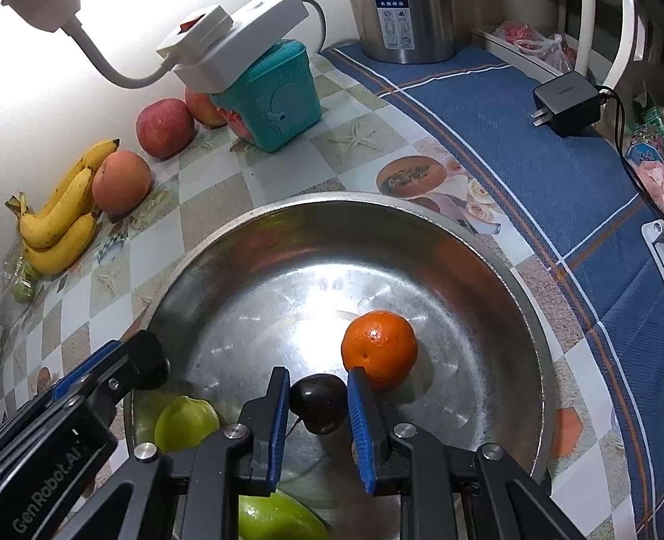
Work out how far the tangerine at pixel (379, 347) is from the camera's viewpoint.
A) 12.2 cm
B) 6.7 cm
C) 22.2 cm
A
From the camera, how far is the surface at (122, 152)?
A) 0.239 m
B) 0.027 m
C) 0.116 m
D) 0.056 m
A
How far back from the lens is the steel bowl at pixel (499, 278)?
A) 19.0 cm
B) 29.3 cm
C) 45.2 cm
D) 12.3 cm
D
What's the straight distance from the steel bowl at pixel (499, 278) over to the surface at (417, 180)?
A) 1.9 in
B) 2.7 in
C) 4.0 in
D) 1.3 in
C
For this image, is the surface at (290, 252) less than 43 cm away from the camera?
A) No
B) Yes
B
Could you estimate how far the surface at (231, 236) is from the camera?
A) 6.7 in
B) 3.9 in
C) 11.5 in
A
